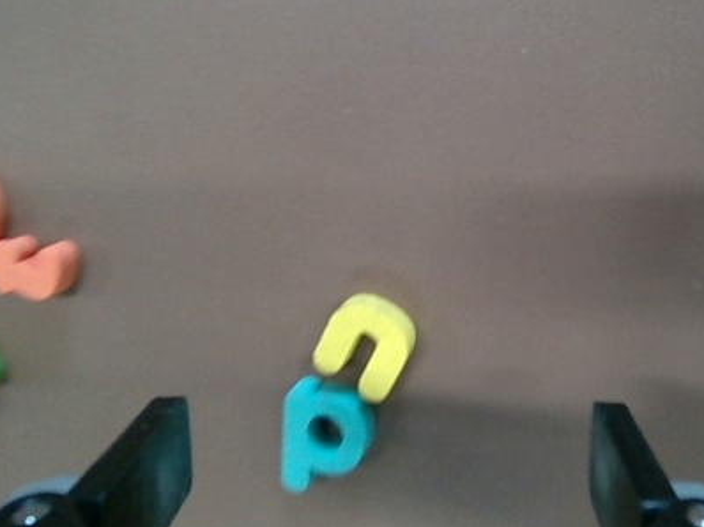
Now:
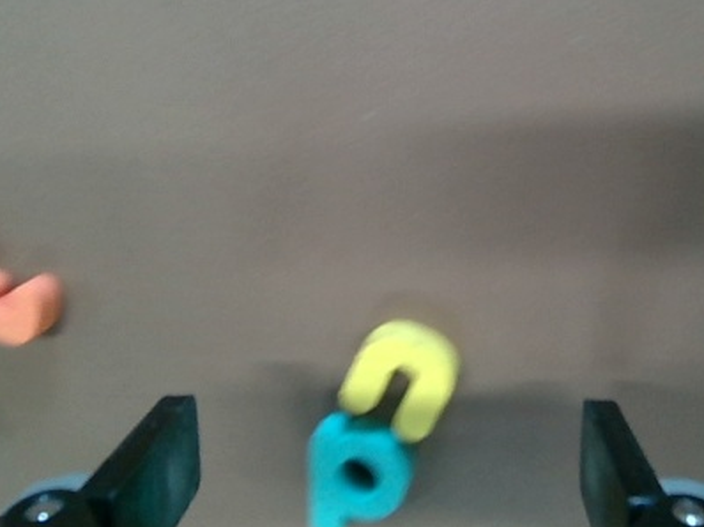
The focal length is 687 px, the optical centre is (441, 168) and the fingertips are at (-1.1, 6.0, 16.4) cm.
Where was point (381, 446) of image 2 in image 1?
[346, 406]
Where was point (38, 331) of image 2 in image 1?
[57, 290]
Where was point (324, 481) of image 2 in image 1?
[296, 437]
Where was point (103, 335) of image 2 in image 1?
[113, 297]
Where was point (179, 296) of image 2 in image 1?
[181, 266]
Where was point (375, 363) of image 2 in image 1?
[344, 328]
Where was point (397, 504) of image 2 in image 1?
[358, 460]
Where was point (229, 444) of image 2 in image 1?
[217, 402]
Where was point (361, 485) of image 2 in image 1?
[328, 441]
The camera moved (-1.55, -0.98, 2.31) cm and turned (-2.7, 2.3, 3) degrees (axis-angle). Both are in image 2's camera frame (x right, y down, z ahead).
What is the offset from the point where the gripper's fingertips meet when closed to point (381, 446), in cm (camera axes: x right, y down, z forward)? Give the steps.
Match in image 1: (346, 406)
Lens distortion: small
Corrected for the turn = (346, 406) rotated by (2.7, -2.3, -3) degrees = (331, 377)
Shift in y = 377 - 446 = -69 px
Pixels from centre = 377 - 168 = 209 px
Depth = (focal length * move down - pixels from centre * move ahead) / shift = (687 * (-0.98) - 209 * 2.31) / (-69) = (-673.26 - 482.79) / (-69) = -1156.05 / (-69) = 16.8 cm
Right of the camera = (x - centre x) * depth / focal length = (381 - 441) * 16.8 / 687 = -1.5 cm
Down from the camera = (y - centre y) * depth / focal length = (446 - 168) * 16.8 / 687 = 6.8 cm
From the fingertips = (right, down, depth) - fingertips = (-1.5, 6.8, 16.8) - (-1.1, 6.0, 16.4) = (-0.4, 0.8, 0.4) cm
Is that point where the fingertips would close? yes
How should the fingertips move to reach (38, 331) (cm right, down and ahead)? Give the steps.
Match in image 1: (57, 290)
Lens distortion: small
Corrected for the turn = (57, 290) rotated by (2.7, -2.3, -3) degrees = (29, 280)
Shift in y = 280 - 331 = -51 px
Pixels from centre = 280 - 168 = 112 px
Depth = (focal length * move down - pixels from centre * move ahead) / shift = (687 * (-0.98) - 112 * 2.31) / (-51) = (-673.26 - 258.72) / (-51) = -931.98 / (-51) = 18.3 cm
Right of the camera ≈ -10.9 cm
Down from the camera ≈ 4.4 cm
From the fingertips = (right, down, depth) - fingertips = (-10.9, 4.4, 18.3) - (-1.1, 6.0, 16.4) = (-9.8, -1.6, 1.9) cm
Is that point where the fingertips would close? no
